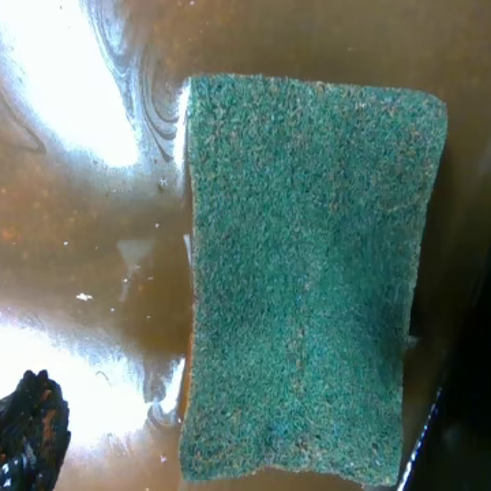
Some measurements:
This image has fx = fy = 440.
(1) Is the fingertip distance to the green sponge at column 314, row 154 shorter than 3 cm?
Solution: No
